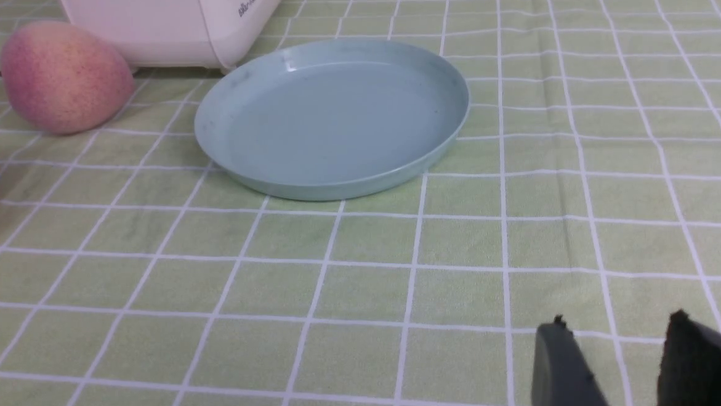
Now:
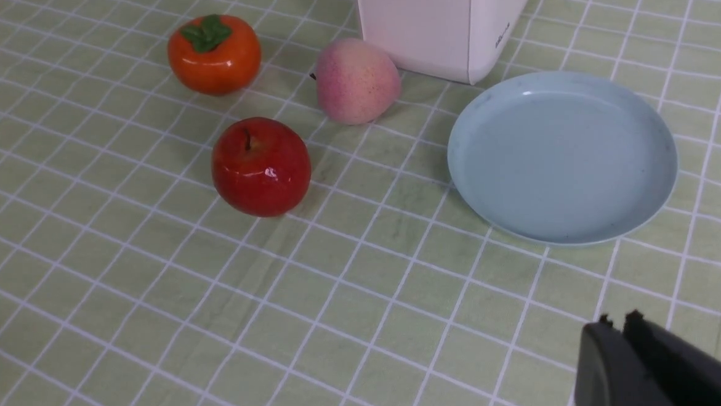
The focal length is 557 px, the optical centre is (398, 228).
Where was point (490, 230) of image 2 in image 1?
[266, 200]
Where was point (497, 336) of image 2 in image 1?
[287, 314]
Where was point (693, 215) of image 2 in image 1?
[500, 137]
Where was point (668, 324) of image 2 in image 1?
[505, 244]
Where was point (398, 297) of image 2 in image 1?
[132, 306]
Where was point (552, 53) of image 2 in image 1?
[318, 40]
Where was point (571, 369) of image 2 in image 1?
[399, 325]
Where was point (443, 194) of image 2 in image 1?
[199, 178]
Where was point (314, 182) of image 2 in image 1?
[11, 202]
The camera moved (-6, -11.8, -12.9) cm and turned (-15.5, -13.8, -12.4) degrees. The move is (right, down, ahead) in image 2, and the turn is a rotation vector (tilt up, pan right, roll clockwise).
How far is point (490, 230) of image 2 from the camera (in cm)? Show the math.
Same point in image 1: (266, 200)
Lens distortion: small
Without the rotation = (266, 200) rotated by (15.5, 13.8, 12.4) degrees = (425, 32)
Shift in y = 32 - 230 = -198 px
Pixels from centre = 32 - 228 = -196 px
Depth = (focal length * move down - pixels from centre * move ahead) / shift = (557 * (-11.8) - (-196) * (-12.9)) / (-198) = (-6572.6 - 2528.4) / (-198) = -9101 / (-198) = 46.0 cm
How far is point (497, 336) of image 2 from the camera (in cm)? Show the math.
Same point in image 1: (287, 314)
Lens distortion: small
Without the rotation = (287, 314) rotated by (15.5, 13.8, 12.4) degrees = (423, 152)
Shift in y = 152 - 336 = -184 px
Pixels from centre = 152 - 228 = -76 px
Depth = (focal length * move down - pixels from centre * move ahead) / shift = (557 * (-11.8) - (-76) * (-12.9)) / (-184) = (-6572.6 - 980.4) / (-184) = -7553 / (-184) = 41.0 cm
